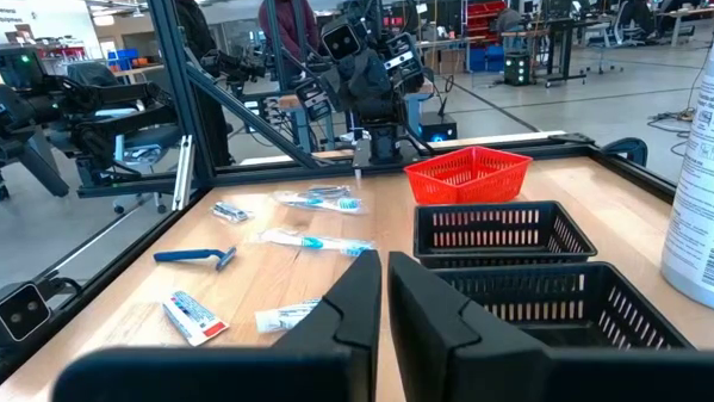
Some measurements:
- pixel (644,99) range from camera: 393.2 cm
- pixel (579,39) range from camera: 518.8 cm
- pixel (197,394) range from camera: 3.3 cm
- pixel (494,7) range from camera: 455.7 cm
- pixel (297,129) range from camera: 209.8 cm
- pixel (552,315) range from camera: 32.4 cm
